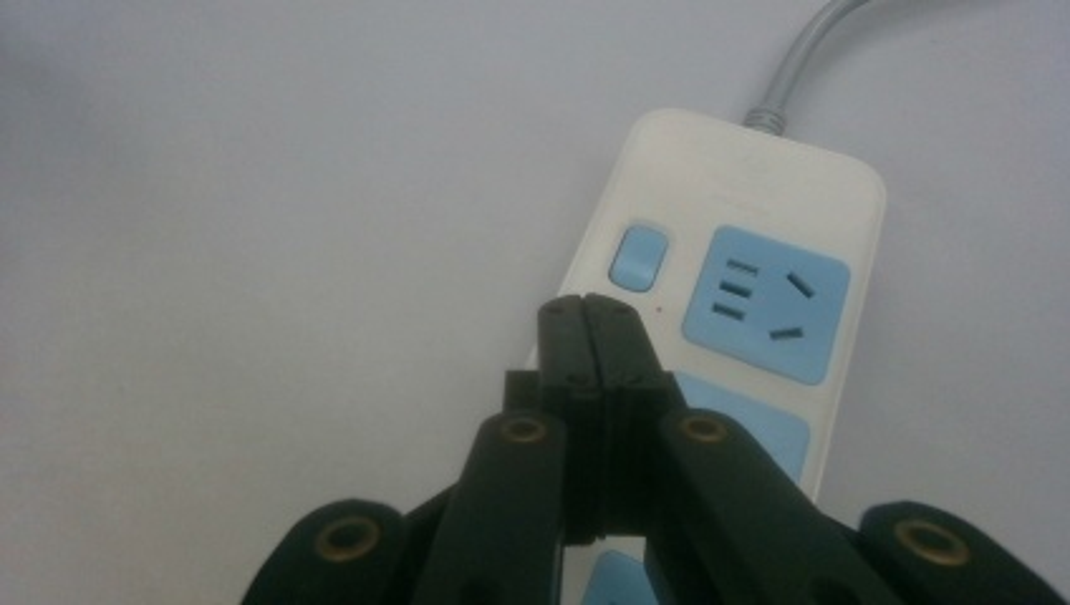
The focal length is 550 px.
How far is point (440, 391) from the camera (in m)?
0.162
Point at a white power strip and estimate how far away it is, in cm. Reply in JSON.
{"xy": [745, 253], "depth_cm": 14.0}
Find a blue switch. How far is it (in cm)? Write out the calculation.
Location: (637, 255)
Opposite edges: (617, 249), (659, 267)
Span in pixels = √((659 − 617)² + (267 − 249)²) = 46 px
True span ≈ 1.2 cm
Distance = focal length × true span / span in pixels = 550 × 1.2 / 46 = 14.3 cm
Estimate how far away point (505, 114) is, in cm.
19.8
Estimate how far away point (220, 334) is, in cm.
17.4
